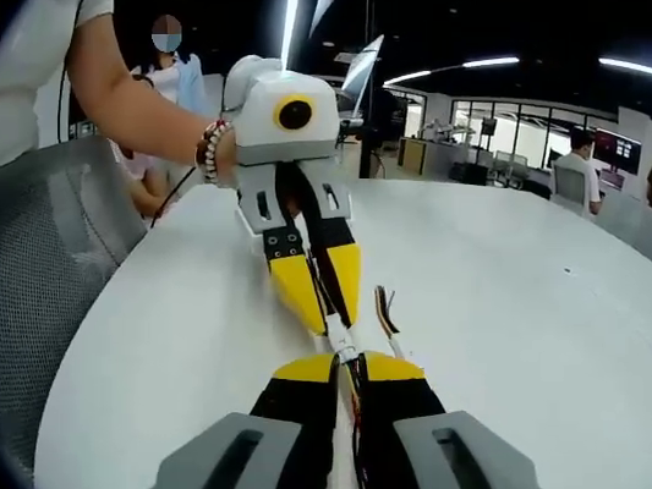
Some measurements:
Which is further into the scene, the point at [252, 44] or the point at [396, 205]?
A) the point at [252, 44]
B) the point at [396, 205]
A) the point at [252, 44]
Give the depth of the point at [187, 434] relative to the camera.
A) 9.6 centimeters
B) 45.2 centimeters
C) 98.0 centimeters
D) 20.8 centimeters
A) 9.6 centimeters
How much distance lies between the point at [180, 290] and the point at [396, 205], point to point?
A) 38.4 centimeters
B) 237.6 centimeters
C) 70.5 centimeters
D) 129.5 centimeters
A) 38.4 centimeters
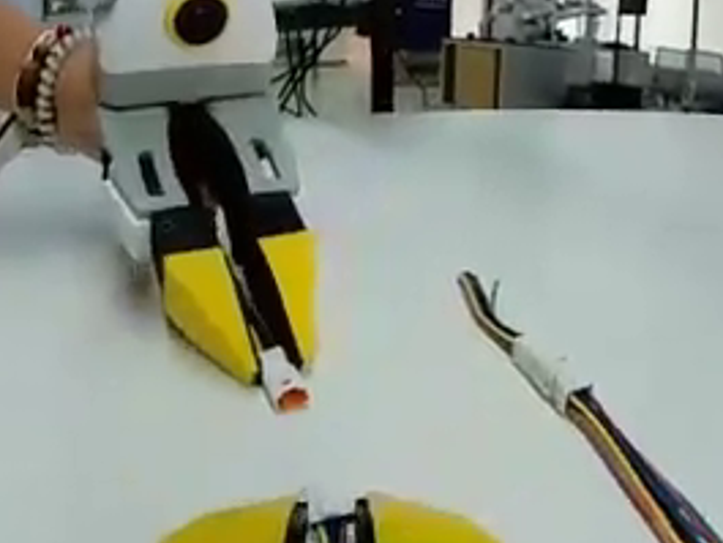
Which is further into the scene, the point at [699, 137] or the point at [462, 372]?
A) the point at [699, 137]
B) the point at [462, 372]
A) the point at [699, 137]
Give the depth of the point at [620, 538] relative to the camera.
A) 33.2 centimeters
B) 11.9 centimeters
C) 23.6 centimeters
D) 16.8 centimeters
B) 11.9 centimeters
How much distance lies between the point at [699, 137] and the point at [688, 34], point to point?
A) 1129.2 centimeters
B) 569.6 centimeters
B) 569.6 centimeters
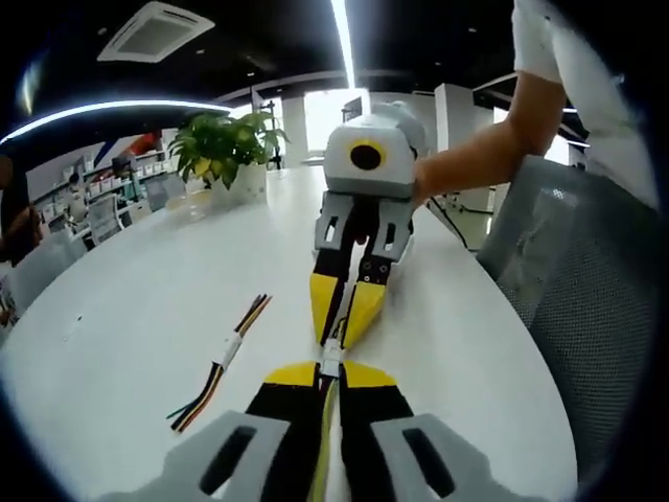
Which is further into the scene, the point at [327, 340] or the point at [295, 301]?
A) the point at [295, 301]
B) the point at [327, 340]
A) the point at [295, 301]
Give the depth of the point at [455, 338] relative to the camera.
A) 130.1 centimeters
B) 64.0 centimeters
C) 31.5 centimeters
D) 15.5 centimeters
D) 15.5 centimeters
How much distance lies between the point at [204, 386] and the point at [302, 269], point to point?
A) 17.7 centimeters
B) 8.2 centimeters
A) 17.7 centimeters
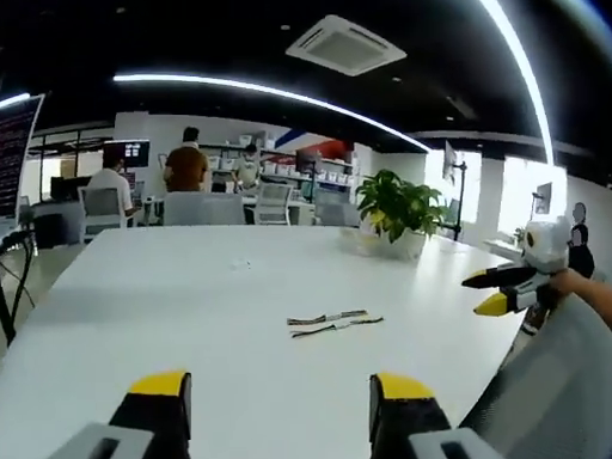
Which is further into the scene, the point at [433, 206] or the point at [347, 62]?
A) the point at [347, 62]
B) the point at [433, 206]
A) the point at [347, 62]
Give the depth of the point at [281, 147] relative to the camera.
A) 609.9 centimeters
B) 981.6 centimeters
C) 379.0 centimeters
A) 609.9 centimeters
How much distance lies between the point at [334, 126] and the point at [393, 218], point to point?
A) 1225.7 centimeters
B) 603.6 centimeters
B) 603.6 centimeters
